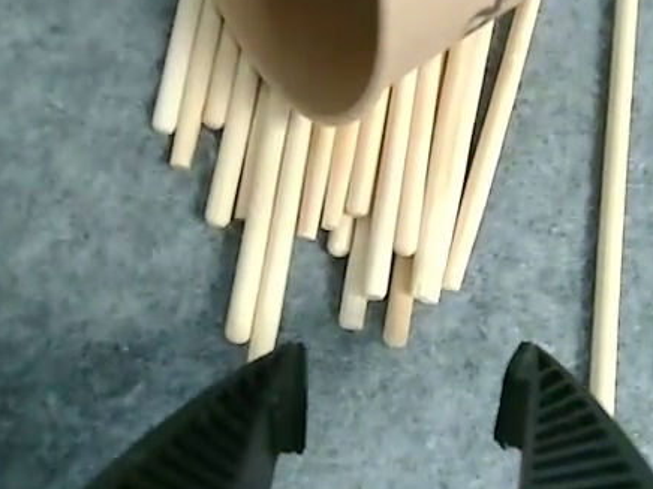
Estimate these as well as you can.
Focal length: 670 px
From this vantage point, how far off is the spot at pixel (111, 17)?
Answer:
About 6.6 in.
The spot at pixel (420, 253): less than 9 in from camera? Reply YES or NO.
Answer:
YES.
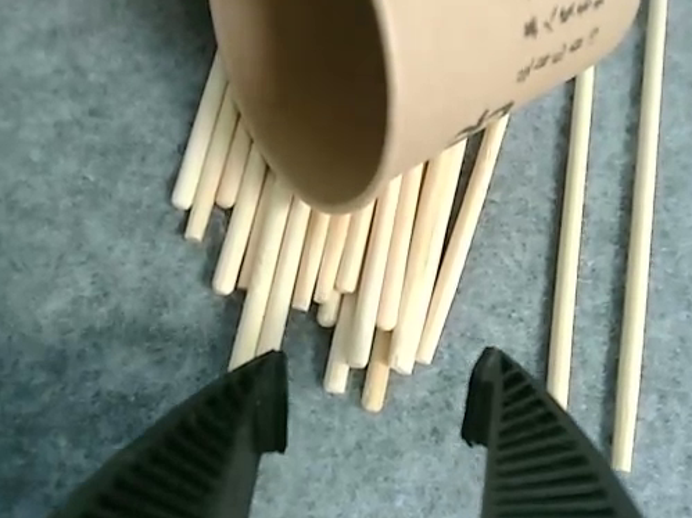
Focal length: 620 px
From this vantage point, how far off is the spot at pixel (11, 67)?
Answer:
About 6.6 in.
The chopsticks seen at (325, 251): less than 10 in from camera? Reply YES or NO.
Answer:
YES.
